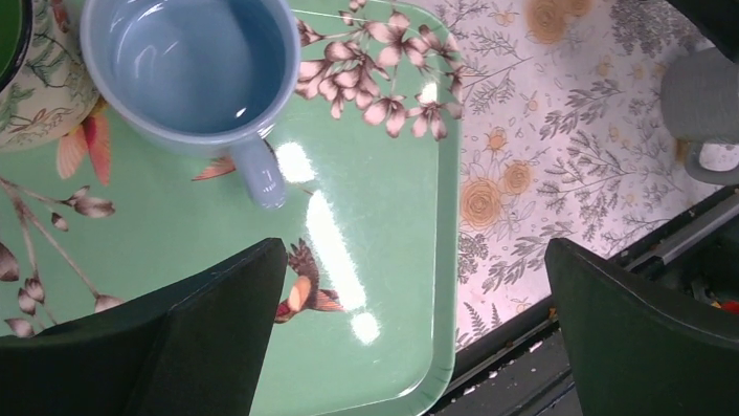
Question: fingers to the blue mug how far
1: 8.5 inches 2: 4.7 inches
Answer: 1: 8.5 inches

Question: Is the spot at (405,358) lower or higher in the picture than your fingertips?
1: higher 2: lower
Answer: 2: lower

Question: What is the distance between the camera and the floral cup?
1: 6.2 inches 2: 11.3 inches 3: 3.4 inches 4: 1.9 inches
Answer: 1: 6.2 inches

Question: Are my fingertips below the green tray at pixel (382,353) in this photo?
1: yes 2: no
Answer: 2: no

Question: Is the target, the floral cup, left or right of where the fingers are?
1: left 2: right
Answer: 1: left

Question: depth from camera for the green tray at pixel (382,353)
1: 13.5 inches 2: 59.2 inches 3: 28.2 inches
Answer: 1: 13.5 inches

